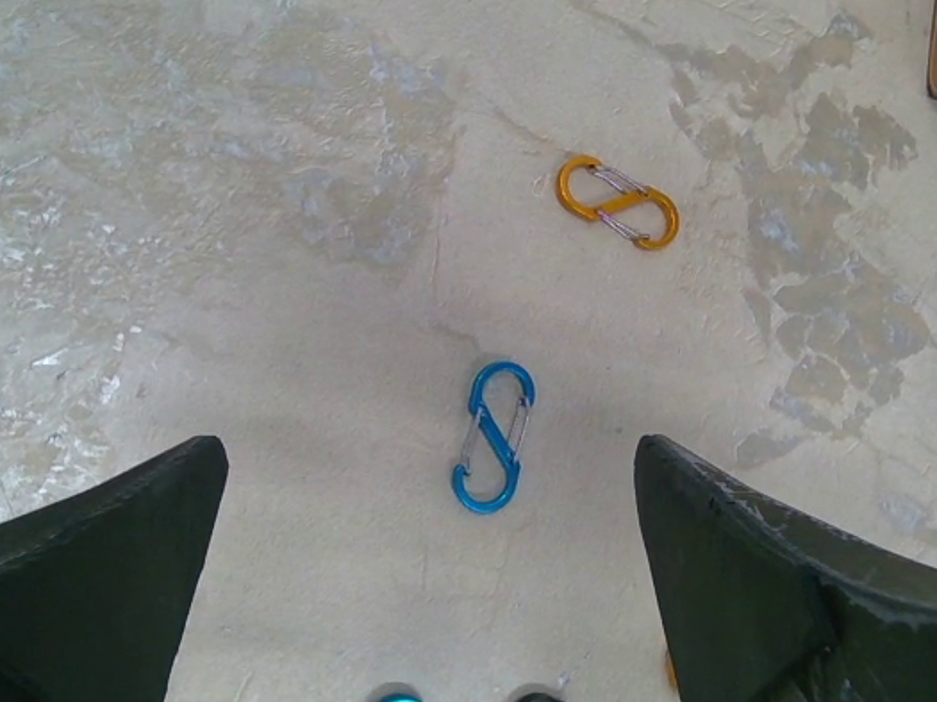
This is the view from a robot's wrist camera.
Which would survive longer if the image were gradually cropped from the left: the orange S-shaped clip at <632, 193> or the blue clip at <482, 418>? the orange S-shaped clip
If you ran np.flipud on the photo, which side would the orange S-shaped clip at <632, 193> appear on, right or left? right
